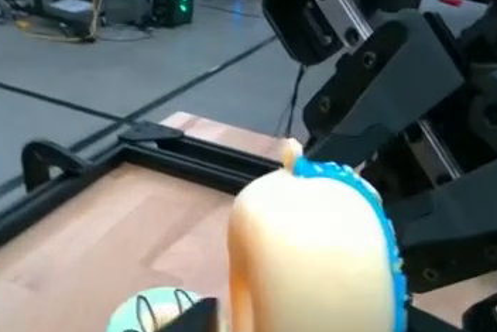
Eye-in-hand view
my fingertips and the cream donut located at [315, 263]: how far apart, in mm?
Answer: roughly 29 millimetres
